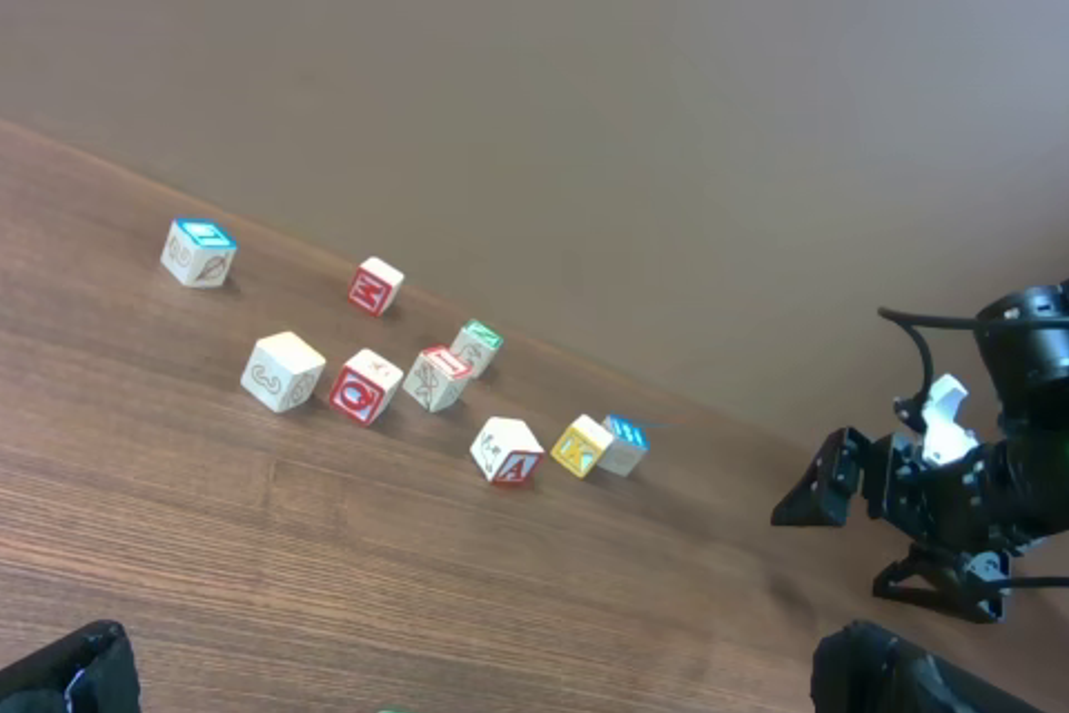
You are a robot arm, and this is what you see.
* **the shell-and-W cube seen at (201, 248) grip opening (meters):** 0.042
